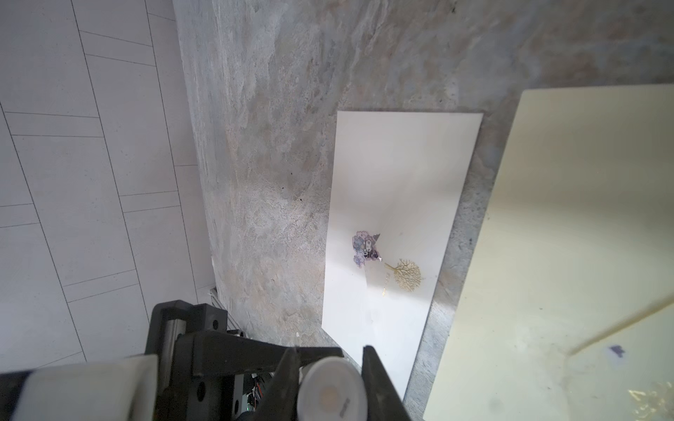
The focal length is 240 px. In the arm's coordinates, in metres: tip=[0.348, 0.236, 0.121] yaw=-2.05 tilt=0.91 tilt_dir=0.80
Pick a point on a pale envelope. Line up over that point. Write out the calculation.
Pale envelope: pixel (397, 189)
Going straight down, the gripper lands at: (442, 281)
Gap right in the picture ≈ -0.036 m
Gap up in the picture ≈ 0.054 m
Picture right, in the arm's axes = (cos(yaw), sin(yaw)) = (cos(-2.05), sin(-2.05)) = (-0.461, -0.887)
Picture up, in the arm's axes = (-sin(yaw), cos(yaw)) = (0.887, -0.461)
Move = gap right × picture right + gap up × picture up = -0.036 × (-0.461, -0.887) + 0.054 × (0.887, -0.461) = (0.064, 0.007) m
New position = tip + move = (0.348, 0.236) + (0.064, 0.007) = (0.412, 0.243) m
Length of the move = √(0.064² + 0.007²) = 0.064 m
Lined up already (within 0.02 m)? 0.064 ≥ 0.02, so no
